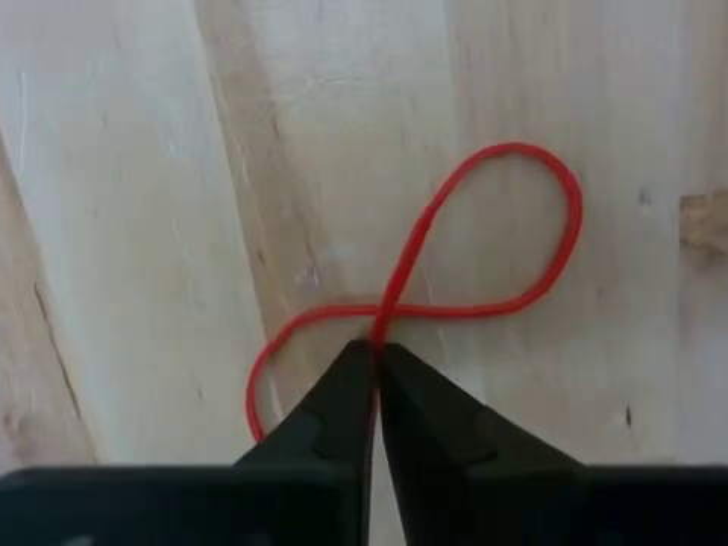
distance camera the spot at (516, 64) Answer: 9.1 centimetres
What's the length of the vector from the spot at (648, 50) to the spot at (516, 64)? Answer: 2.4 centimetres
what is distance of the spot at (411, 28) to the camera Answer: 8.8 centimetres
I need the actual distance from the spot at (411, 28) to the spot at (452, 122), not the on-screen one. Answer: 1.8 centimetres
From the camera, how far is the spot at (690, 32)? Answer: 9.1 centimetres
